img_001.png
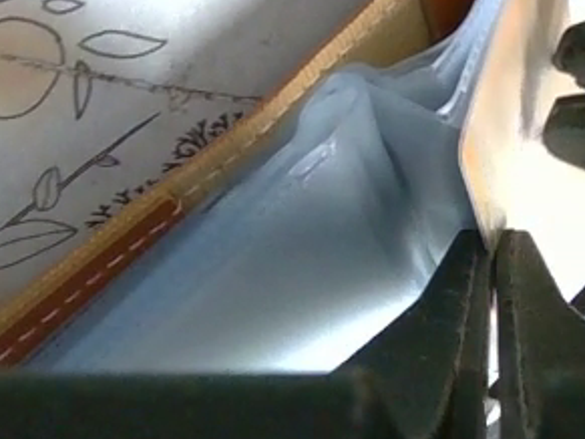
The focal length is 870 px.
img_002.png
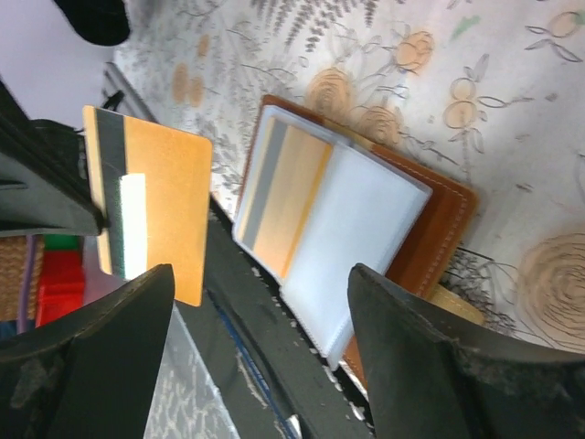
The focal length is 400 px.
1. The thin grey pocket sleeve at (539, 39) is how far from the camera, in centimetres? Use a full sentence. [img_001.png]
The distance from the camera to the thin grey pocket sleeve at (539, 39) is 14.0 cm.
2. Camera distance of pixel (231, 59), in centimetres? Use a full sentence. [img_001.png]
The z-distance from the camera to pixel (231, 59) is 12.6 cm.
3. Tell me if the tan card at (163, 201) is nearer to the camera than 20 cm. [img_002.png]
yes
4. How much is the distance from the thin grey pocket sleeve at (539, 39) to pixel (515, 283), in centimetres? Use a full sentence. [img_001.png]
The real-world distance between the thin grey pocket sleeve at (539, 39) and pixel (515, 283) is approximately 4.9 cm.
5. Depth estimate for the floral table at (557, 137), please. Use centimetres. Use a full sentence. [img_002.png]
As far as I can tell, the floral table at (557, 137) is 14.0 cm from the camera.
